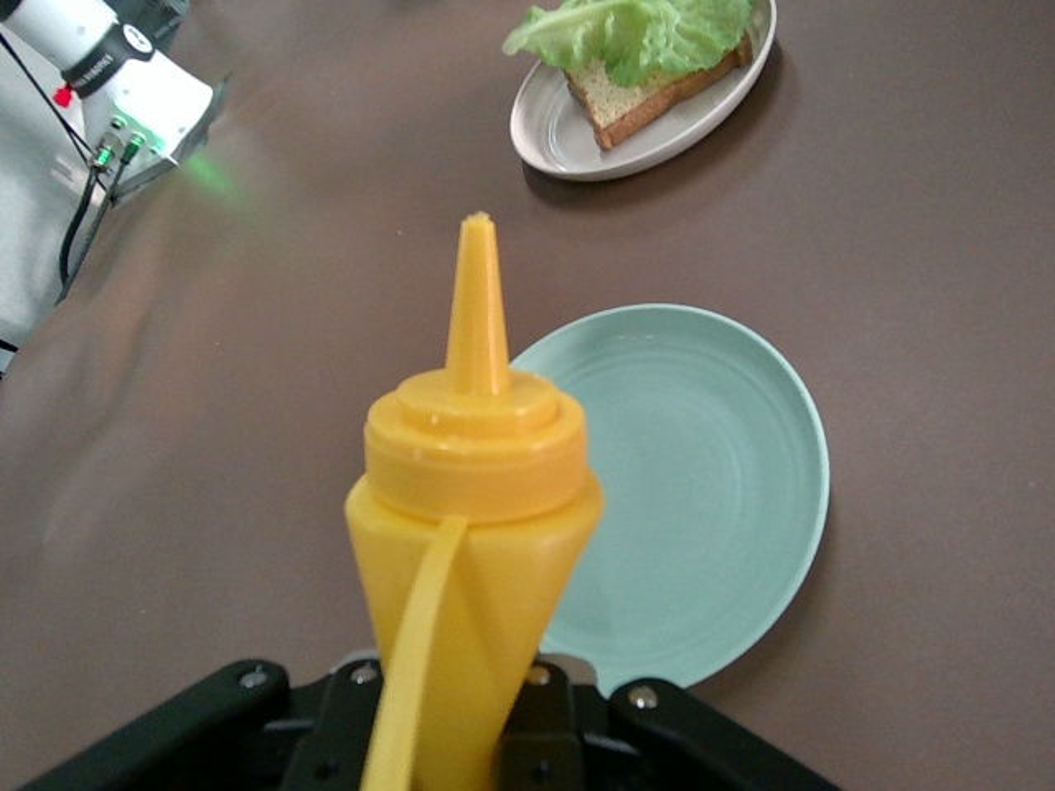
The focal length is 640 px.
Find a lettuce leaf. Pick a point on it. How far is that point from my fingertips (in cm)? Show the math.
Where the fingertips would meet: at (489, 630), depth ≈ 16.4 cm
Lettuce leaf: at (643, 37), depth ≈ 42.9 cm
Forward = object depth − fingertip depth = 42.9 − 16.4 = 26.5 cm
Right of the fingertips ≈ 8.7 cm
Down from the fingertips ≈ -30.4 cm
Total distance = √(forward² + right² + down²) = √(26.5² + 8.7² + (-30.4)²) = 41.3 cm
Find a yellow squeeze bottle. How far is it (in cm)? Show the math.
Position in the image: (473, 506)
Edges: (362, 477), (576, 561)
Apparent span = √((576 − 362)² + (561 − 477)²) = 230 px
Actual span ≈ 4.0 cm
Distance from the camera = focal length × actual span / apparent span = 640 × 4.0 / 230 = 11.1 cm
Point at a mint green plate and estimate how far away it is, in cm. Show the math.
Position in the image: (709, 452)
Edges: (660, 304), (697, 680)
Apparent span = √((697 − 660)² + (680 − 304)²) = 378 px
Actual span ≈ 18.1 cm
Distance from the camera = focal length × actual span / apparent span = 640 × 18.1 / 378 = 30.6 cm
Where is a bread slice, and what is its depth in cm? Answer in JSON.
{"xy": [620, 111], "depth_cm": 43.8}
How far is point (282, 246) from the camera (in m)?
0.636
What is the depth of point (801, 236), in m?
0.346
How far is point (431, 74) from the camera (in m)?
0.659
